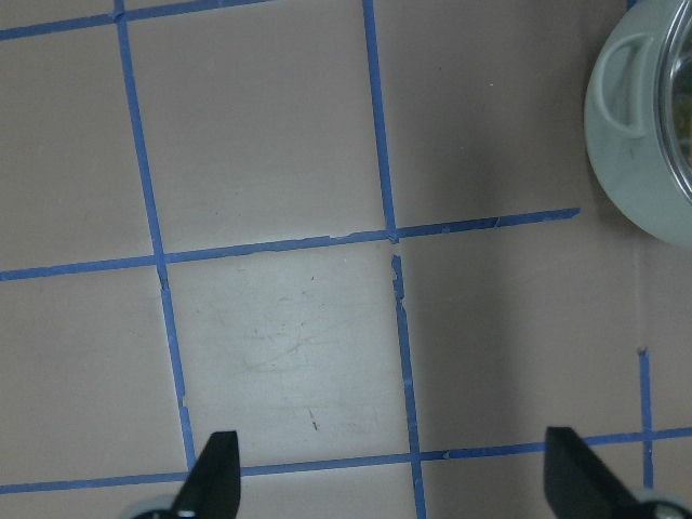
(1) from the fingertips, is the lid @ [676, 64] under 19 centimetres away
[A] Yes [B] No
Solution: B
